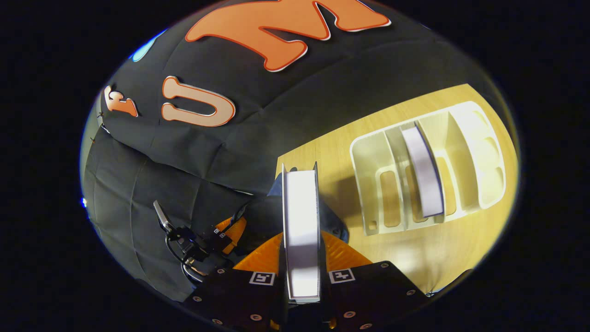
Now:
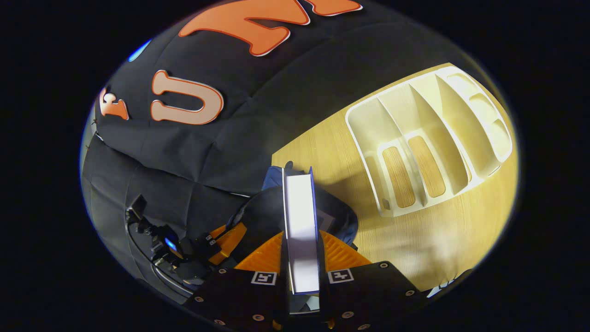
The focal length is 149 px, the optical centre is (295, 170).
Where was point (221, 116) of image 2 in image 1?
[231, 122]
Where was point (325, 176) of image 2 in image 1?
[324, 187]
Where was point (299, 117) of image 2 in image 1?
[308, 128]
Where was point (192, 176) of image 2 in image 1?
[200, 173]
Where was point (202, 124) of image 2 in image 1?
[213, 127]
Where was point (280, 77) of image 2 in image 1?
[293, 92]
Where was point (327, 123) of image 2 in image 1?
[334, 136]
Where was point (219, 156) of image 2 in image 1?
[227, 156]
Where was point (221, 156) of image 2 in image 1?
[228, 156]
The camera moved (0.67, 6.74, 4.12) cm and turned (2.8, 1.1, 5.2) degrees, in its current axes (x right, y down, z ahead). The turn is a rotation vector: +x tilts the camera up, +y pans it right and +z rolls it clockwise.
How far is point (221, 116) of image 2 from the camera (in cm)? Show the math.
Match in image 1: (231, 122)
Lens distortion: too large to triangulate
Depth ≈ 48.1 cm
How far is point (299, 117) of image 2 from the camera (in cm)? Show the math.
Match in image 1: (308, 128)
Lens distortion: too large to triangulate
Depth ≈ 56.1 cm
